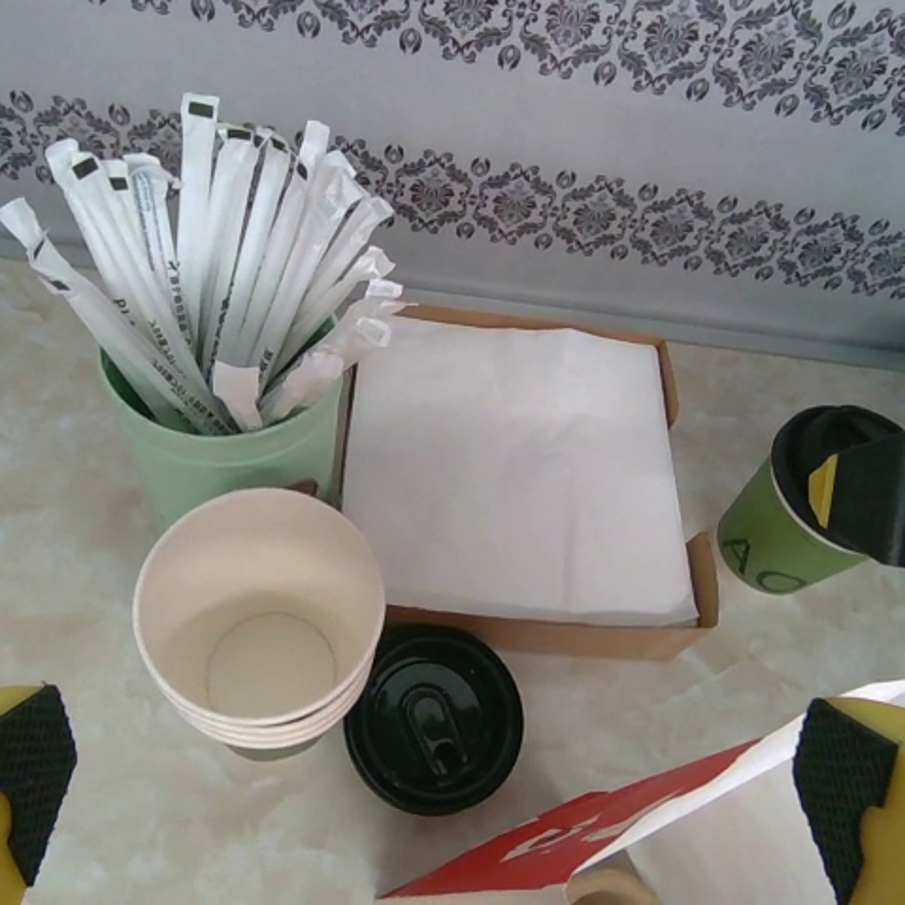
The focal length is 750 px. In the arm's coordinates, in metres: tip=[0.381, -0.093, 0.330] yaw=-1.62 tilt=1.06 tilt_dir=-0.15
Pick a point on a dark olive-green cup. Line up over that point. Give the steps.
Dark olive-green cup: pixel (766, 543)
Where the gripper would land: (307, 891)
Gap right in the picture ≈ 0.237 m
Gap up in the picture ≈ 0.172 m
Picture right, in the arm's axes = (cos(yaw), sin(yaw)) = (cos(-1.62), sin(-1.62)) = (-0.049, -0.999)
Picture up, in the arm's axes = (-sin(yaw), cos(yaw)) = (0.999, -0.049)
Move = gap right × picture right + gap up × picture up = 0.237 × (-0.049, -0.999) + 0.172 × (0.999, -0.049) = (0.160, -0.245) m
Goal = tip + move = (0.381, -0.093) + (0.160, -0.245) = (0.541, -0.338) m
Length of the move = √(0.160² + (-0.245)²) = 0.293 m
Already lined up (within 0.02 m)? 0.293 ≥ 0.02, so no
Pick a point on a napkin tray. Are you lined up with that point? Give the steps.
Napkin tray: pixel (517, 462)
Where the gripper would land: (307, 891)
Gap right in the picture ≈ 0.100 m
Gap up in the picture ≈ 0.223 m
Picture right, in the arm's axes = (cos(yaw), sin(yaw)) = (cos(-1.62), sin(-1.62)) = (-0.049, -0.999)
Picture up, in the arm's axes = (-sin(yaw), cos(yaw)) = (0.999, -0.049)
Move = gap right × picture right + gap up × picture up = 0.100 × (-0.049, -0.999) + 0.223 × (0.999, -0.049) = (0.218, -0.111) m
Goal = tip + move = (0.381, -0.093) + (0.218, -0.111) = (0.599, -0.204) m
Length of the move = √(0.218² + (-0.111)²) = 0.245 m
Lined up (within 0.02 m)? 0.245 ≥ 0.02, so no
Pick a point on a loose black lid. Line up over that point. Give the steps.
Loose black lid: pixel (436, 717)
Where the gripper would land: (307, 891)
Gap right in the picture ≈ 0.057 m
Gap up in the picture ≈ 0.079 m
Picture right, in the arm's axes = (cos(yaw), sin(yaw)) = (cos(-1.62), sin(-1.62)) = (-0.049, -0.999)
Picture up, in the arm's axes = (-sin(yaw), cos(yaw)) = (0.999, -0.049)
Move = gap right × picture right + gap up × picture up = 0.057 × (-0.049, -0.999) + 0.079 × (0.999, -0.049) = (0.076, -0.061) m
Goal = tip + move = (0.381, -0.093) + (0.076, -0.061) = (0.457, -0.154) m
Length of the move = √(0.076² + (-0.061)²) = 0.097 m
Already lined up (within 0.02 m)? 0.097 ≥ 0.02, so no
